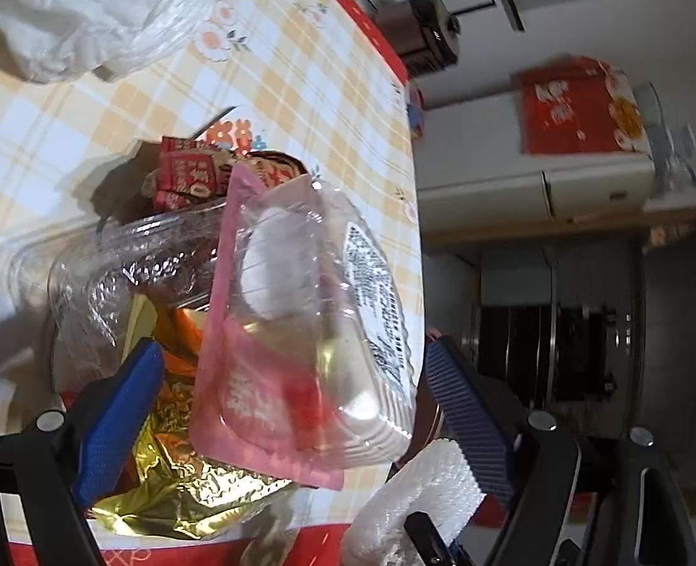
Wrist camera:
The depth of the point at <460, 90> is 5.8 feet.
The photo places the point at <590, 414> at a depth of 10.0 feet.
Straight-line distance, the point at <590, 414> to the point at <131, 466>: 13.1 feet.
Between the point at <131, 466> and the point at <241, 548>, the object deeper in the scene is the point at <241, 548>.
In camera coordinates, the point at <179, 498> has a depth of 0.5 feet.
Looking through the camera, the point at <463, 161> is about 5.4 feet away.
